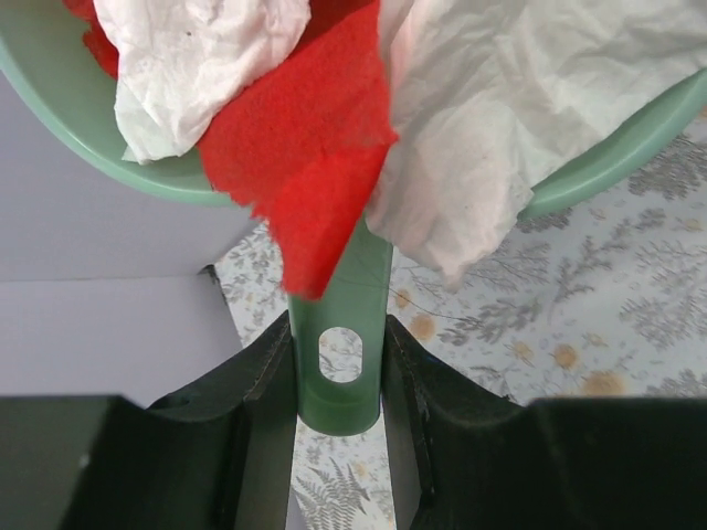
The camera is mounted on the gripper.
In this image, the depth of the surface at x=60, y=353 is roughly 50.8 centimeters.
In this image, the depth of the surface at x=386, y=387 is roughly 8.3 centimeters.
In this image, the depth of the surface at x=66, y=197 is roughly 43.1 centimeters.
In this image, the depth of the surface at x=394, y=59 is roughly 7.6 centimeters.
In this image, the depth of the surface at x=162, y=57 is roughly 7.7 centimeters.
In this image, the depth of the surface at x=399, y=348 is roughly 10.7 centimeters.
